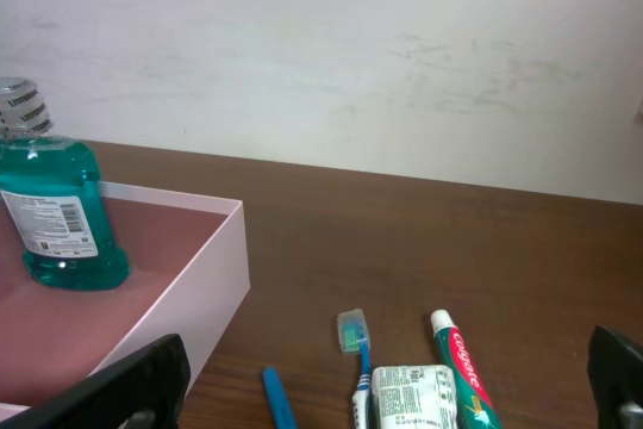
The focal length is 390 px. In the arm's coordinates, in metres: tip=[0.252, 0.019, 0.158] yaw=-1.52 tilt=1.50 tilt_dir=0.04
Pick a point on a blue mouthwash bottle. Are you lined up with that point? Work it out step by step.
Blue mouthwash bottle: pixel (47, 167)
Where the gripper would land if lowered vertically: below the image
Offset right in the image: about -0.232 m
Offset up in the image: about 0.190 m
Image right, in the arm's axes = (cos(yaw), sin(yaw)) = (cos(-1.52), sin(-1.52)) = (0.051, -0.999)
Image up, in the arm's axes = (-sin(yaw), cos(yaw)) = (0.999, 0.051)
Move = offset right * image right + offset up * image up = -0.232 * (0.051, -0.999) + 0.190 * (0.999, 0.051) = (0.178, 0.241) m
New position = tip + move = (0.252, 0.019) + (0.178, 0.241) = (0.430, 0.260) m
Distance to move = sqrt(0.178^2 + 0.241^2) = 0.300 m
Lined up (within 0.02 m)? 0.300 >= 0.02, so no
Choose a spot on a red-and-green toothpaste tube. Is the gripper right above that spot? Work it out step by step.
Red-and-green toothpaste tube: pixel (475, 406)
Where the gripper would land if lowered vertically: below the image
Offset right in the image: about 0.083 m
Offset up in the image: about 0.096 m
Image right, in the arm's axes = (cos(yaw), sin(yaw)) = (cos(-1.52), sin(-1.52)) = (0.051, -0.999)
Image up, in the arm's axes = (-sin(yaw), cos(yaw)) = (0.999, 0.051)
Move = offset right * image right + offset up * image up = 0.083 * (0.051, -0.999) + 0.096 * (0.999, 0.051) = (0.100, -0.078) m
New position = tip + move = (0.252, 0.019) + (0.100, -0.078) = (0.352, -0.059) m
Distance to move = sqrt(0.100^2 + (-0.078)^2) = 0.127 m
Lined up (within 0.02 m)? 0.127 >= 0.02, so no
